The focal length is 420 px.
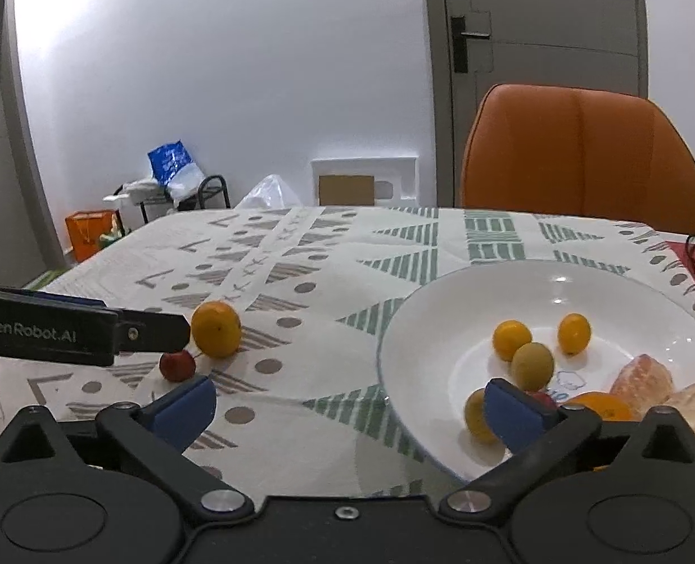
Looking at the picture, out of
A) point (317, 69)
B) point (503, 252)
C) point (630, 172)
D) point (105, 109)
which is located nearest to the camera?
point (503, 252)

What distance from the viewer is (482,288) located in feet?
0.918

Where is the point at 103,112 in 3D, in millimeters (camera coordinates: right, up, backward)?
(-1389, 964, -1960)

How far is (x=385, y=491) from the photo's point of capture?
179 millimetres

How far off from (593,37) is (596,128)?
3.277ft

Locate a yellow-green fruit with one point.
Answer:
[476,415]

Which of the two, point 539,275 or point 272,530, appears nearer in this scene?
point 272,530

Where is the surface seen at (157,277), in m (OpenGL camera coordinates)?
(-0.198, 0.004, -0.408)

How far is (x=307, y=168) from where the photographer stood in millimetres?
1822

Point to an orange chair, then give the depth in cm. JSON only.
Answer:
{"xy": [583, 157], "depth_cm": 65.7}

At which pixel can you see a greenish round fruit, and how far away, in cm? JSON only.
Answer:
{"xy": [532, 365], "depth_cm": 21.3}

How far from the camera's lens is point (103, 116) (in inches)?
77.67

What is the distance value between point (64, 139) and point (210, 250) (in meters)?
2.498

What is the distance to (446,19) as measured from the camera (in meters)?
1.357

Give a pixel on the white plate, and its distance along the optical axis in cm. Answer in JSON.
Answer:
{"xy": [617, 286], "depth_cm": 25.0}

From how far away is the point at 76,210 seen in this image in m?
2.348

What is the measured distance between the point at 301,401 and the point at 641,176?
724 mm

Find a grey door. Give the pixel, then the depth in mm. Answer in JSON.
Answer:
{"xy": [538, 22], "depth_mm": 1252}

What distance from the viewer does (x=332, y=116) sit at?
5.516 ft

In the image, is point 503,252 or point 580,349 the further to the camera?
point 503,252

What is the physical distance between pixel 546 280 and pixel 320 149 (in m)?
1.615

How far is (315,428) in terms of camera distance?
22.1 cm
